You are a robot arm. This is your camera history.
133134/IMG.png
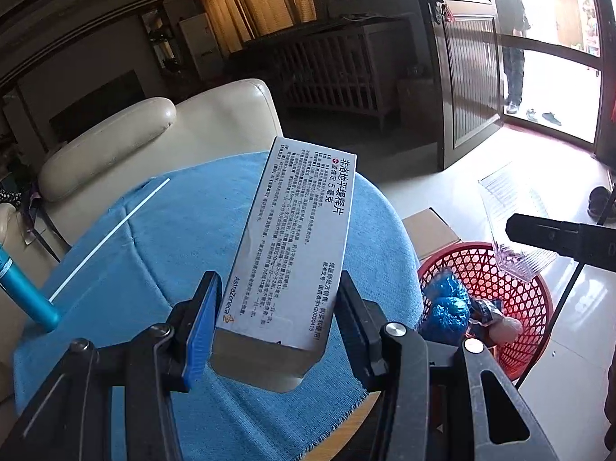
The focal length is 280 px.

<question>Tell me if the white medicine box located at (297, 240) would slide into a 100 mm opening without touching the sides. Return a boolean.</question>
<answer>true</answer>
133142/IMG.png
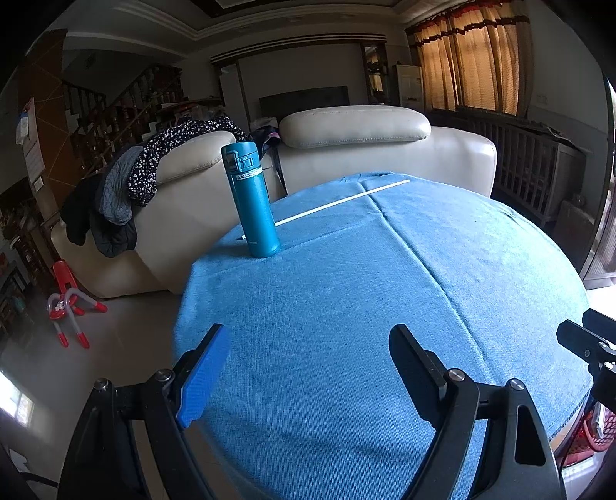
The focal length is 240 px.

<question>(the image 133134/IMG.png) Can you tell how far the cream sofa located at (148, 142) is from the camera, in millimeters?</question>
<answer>The cream sofa located at (148, 142) sits about 796 mm away.</answer>
